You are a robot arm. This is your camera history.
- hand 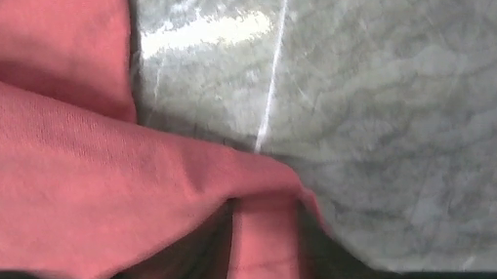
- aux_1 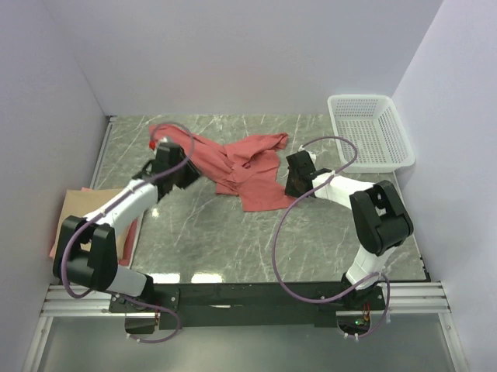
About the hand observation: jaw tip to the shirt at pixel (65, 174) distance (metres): 0.075
